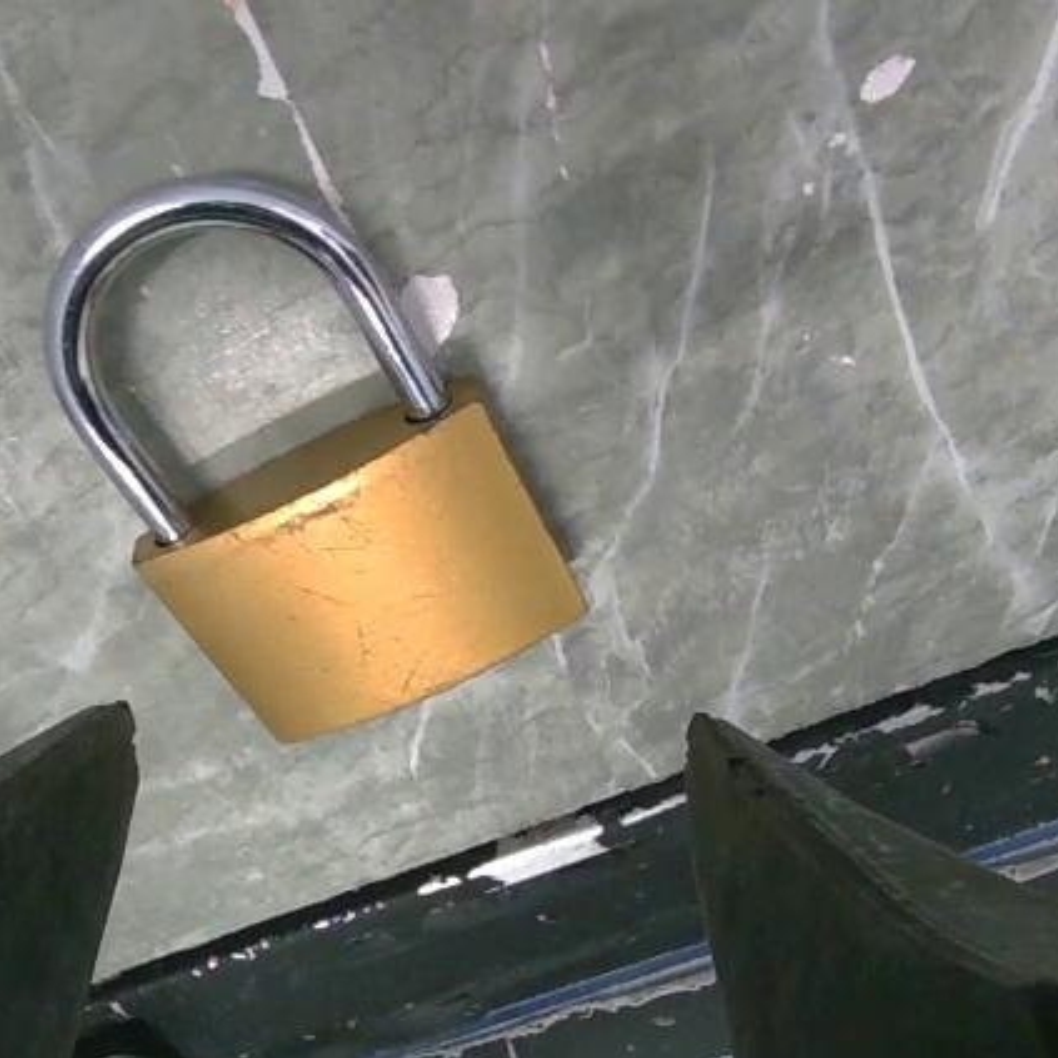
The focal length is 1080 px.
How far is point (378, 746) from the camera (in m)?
0.238
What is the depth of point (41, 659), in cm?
21.2
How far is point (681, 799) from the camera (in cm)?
25.9
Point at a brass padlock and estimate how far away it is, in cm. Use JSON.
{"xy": [363, 576], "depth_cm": 18.8}
